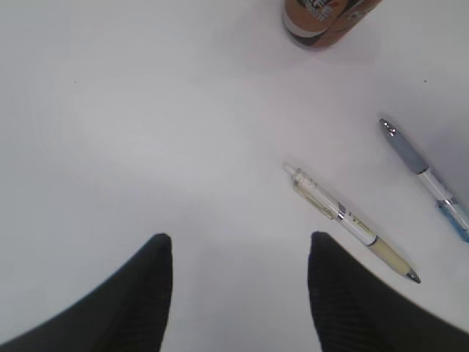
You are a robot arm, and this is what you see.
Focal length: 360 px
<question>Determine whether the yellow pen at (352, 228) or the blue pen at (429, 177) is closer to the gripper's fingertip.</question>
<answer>the yellow pen</answer>
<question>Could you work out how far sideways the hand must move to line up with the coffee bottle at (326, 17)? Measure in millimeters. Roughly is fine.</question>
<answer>right by 59 millimetres</answer>
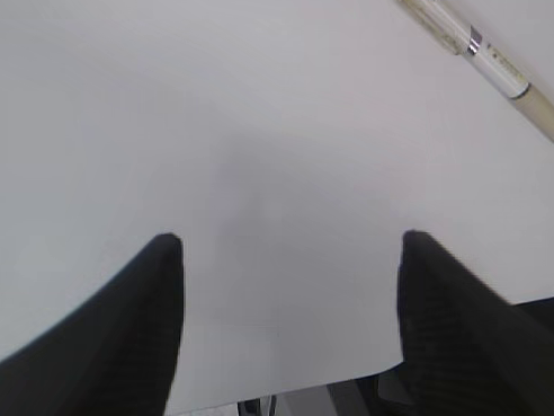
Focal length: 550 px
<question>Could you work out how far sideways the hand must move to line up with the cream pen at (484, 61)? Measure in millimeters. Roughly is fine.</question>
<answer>right by 95 millimetres</answer>
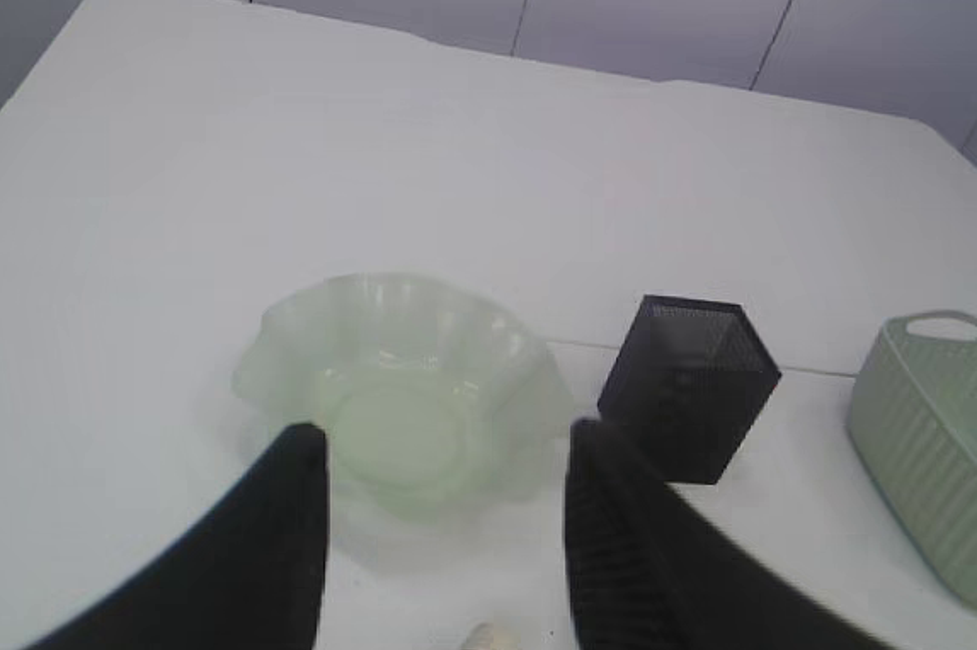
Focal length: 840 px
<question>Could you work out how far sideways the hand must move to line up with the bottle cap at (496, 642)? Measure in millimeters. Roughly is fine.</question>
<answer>right by 28 millimetres</answer>
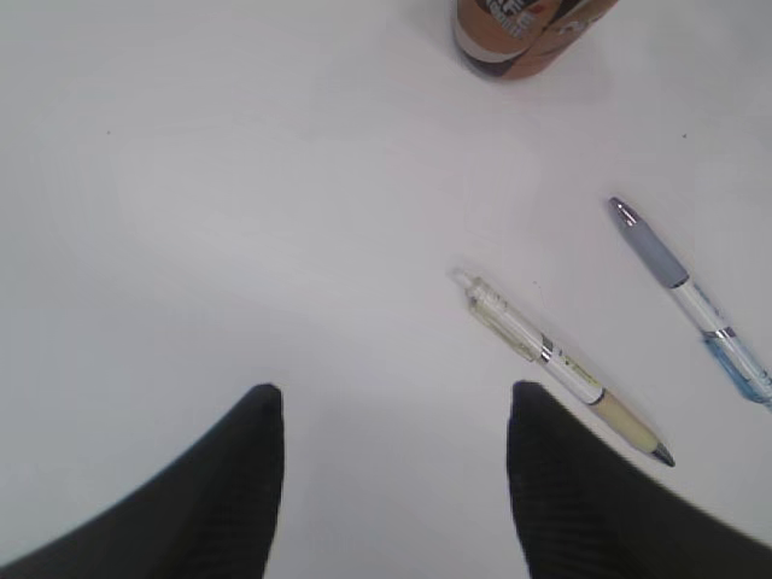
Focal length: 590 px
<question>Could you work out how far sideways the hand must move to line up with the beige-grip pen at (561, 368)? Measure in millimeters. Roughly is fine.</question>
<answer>right by 82 millimetres</answer>
